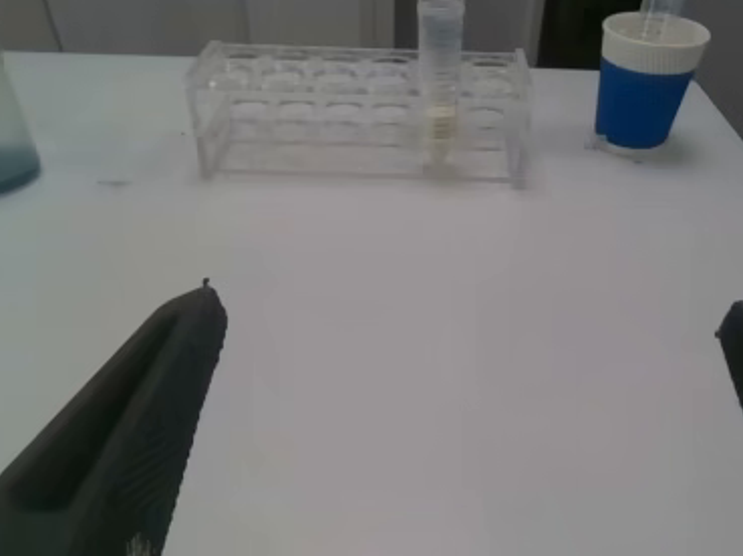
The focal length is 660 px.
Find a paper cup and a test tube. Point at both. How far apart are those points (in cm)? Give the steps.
Paper cup: at (649, 69), depth ≈ 47.4 cm
Test tube: at (433, 37), depth ≈ 43.6 cm
Offset across the image ≈ 15.8 cm
Depth offset = 47.4 − 43.6 = 3.8 cm
Straight-line distance = √(offset across the image² + depth offset²) = √(15.8² + 3.8²) = 16.3 cm
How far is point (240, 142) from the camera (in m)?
0.486
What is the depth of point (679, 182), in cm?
49.0
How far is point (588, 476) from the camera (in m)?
0.291
